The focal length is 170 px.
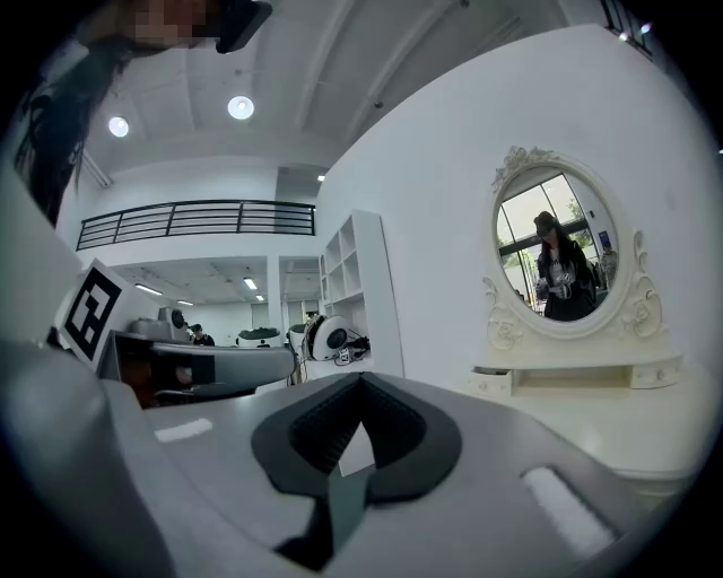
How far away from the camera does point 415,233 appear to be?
3.365ft

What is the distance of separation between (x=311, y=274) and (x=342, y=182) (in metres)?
2.904

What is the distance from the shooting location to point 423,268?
0.987m

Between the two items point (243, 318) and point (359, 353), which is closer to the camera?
point (359, 353)

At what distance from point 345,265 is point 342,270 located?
0.045 metres

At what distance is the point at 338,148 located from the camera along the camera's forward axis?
13.524ft

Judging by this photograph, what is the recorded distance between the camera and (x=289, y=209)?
3474 millimetres

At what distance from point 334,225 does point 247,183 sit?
301.5cm

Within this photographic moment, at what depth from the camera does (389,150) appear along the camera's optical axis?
3.860 feet

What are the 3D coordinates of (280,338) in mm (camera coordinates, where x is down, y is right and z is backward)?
(633, -1025, -1980)

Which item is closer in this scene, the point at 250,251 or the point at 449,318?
the point at 449,318

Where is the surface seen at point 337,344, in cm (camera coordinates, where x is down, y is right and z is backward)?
(44.1, -19.1, -126.8)

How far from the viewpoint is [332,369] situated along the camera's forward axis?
108.5cm

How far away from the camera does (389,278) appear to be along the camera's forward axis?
124.9cm

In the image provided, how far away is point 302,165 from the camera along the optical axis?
3811 mm

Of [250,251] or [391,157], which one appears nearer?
[391,157]

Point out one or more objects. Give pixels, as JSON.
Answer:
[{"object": "tabletop", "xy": [616, 425]}, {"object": "mirror", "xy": [555, 254]}]

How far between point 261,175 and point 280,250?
239.8 centimetres
